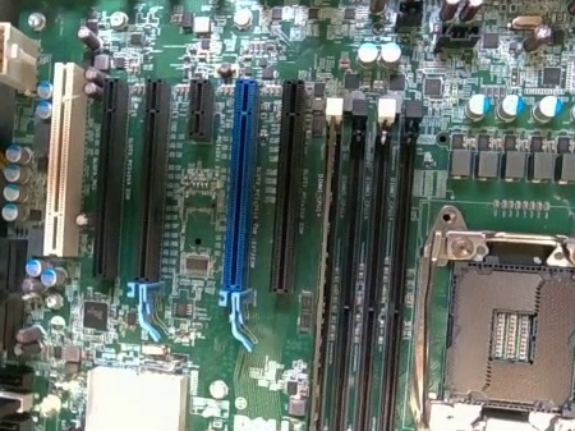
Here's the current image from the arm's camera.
Input: how about the spot at <46, 357>, is it farther than 10 cm from the camera
(yes/no)
Output: yes
Input: Tell me the distance from the viewpoint to the spot at <189, 200>. Report lengths in cm. Use a full sentence.
Output: The range from the camera to the spot at <189, 200> is 22.8 cm.
Input: What's the camera's distance to the spot at <166, 65>? Report lengths in cm. Use a full sentence.
Output: The spot at <166, 65> lies at roughly 23.3 cm from the camera.
